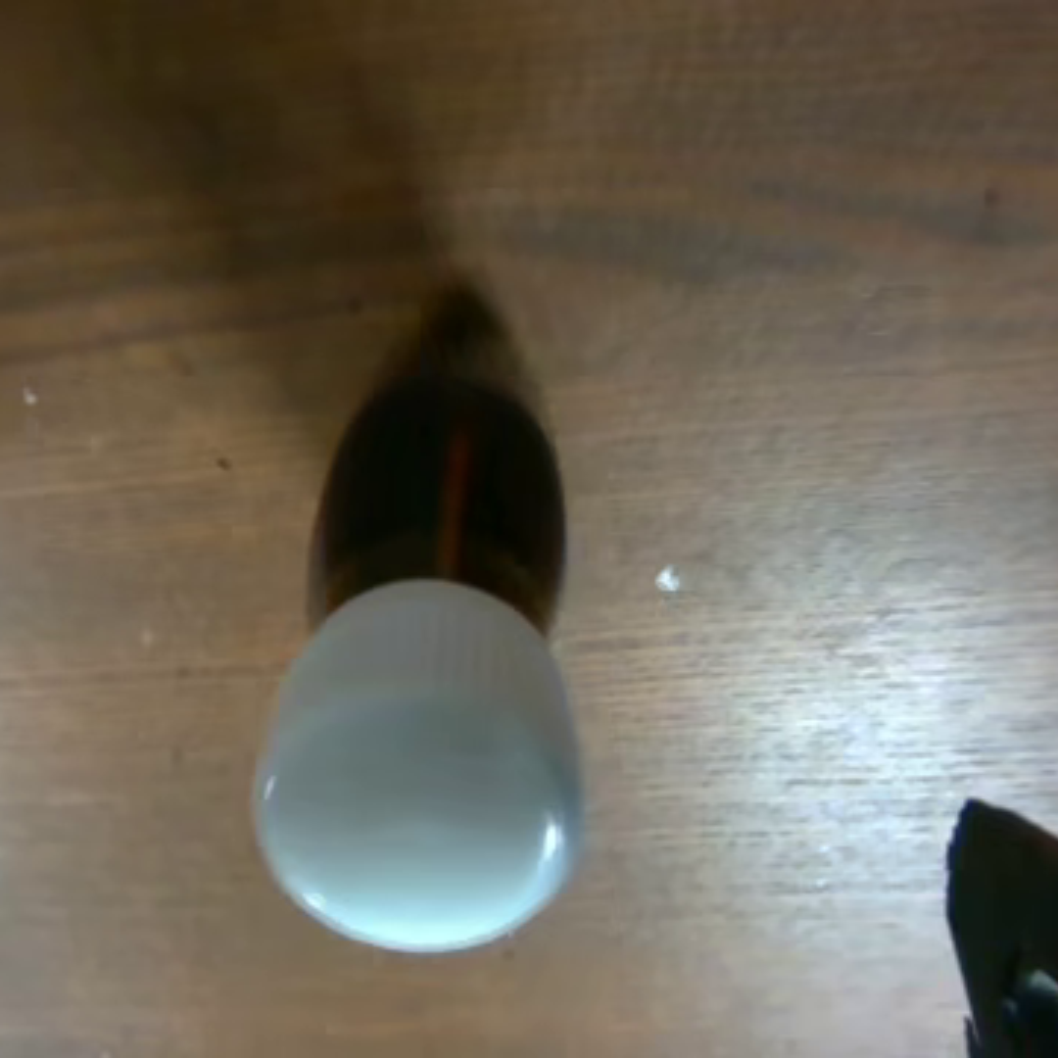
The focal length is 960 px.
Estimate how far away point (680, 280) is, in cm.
17.1
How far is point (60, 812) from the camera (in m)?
0.23
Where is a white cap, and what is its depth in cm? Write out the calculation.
Position in the image: (415, 774)
Edges: (418, 580), (418, 950)
Size in the image = 950 − 580 = 370 px
True size ≈ 3.4 cm
Depth = focal length × true size ÷ size in the image = 960 × 3.4 ÷ 370 = 8.8 cm
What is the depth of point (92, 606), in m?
0.20
